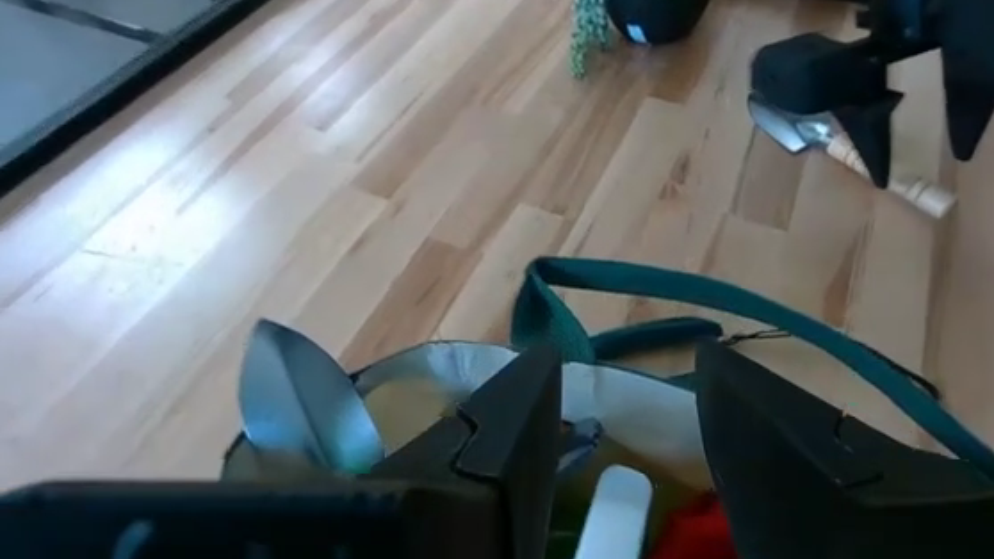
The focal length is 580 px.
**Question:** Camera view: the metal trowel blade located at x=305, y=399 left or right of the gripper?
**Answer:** left

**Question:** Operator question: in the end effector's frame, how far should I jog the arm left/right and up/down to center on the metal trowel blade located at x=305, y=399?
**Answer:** 88 millimetres to the left and 36 millimetres down

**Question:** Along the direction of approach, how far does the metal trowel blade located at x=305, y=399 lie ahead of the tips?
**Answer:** 46 millimetres

